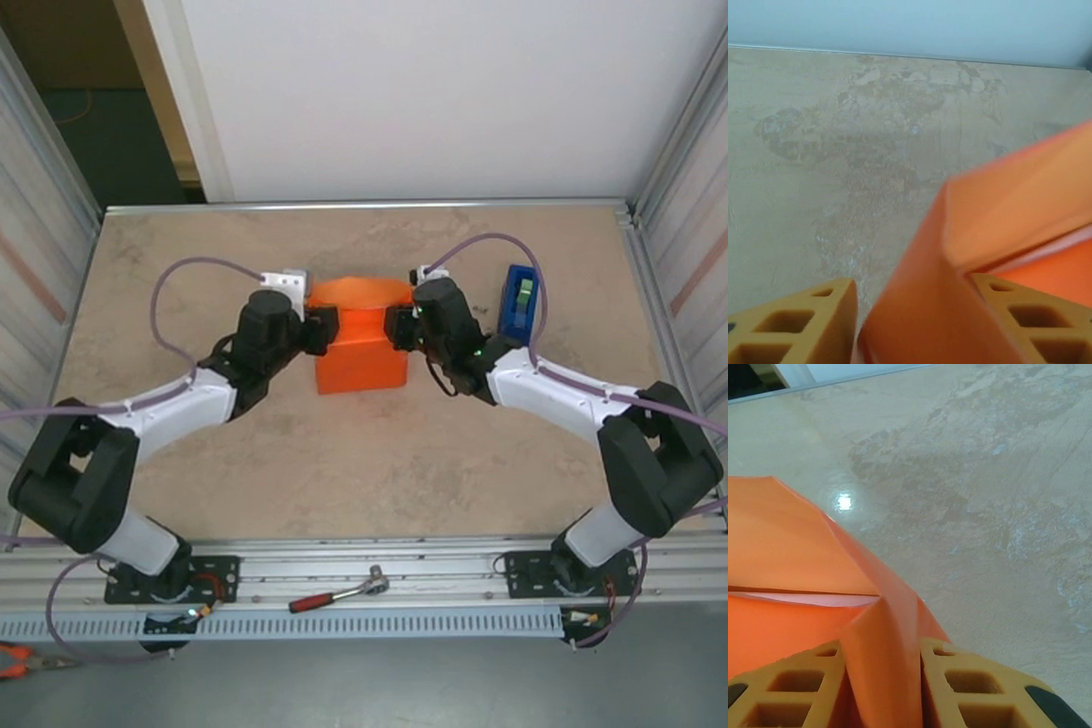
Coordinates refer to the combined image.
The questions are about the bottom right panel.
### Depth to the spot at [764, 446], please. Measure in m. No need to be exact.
0.44 metres

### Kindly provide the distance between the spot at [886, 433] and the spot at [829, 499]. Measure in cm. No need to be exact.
11 centimetres

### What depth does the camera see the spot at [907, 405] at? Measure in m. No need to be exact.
0.38 metres

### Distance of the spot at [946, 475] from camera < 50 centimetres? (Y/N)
Y

